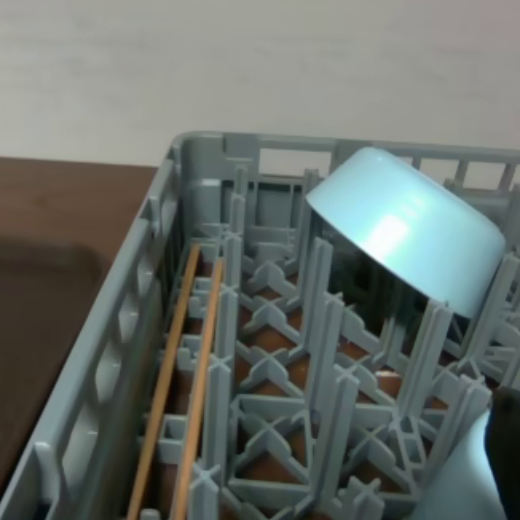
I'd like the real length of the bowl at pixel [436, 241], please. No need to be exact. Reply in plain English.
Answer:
My estimate is 101 millimetres.
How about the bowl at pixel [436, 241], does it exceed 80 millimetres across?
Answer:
no
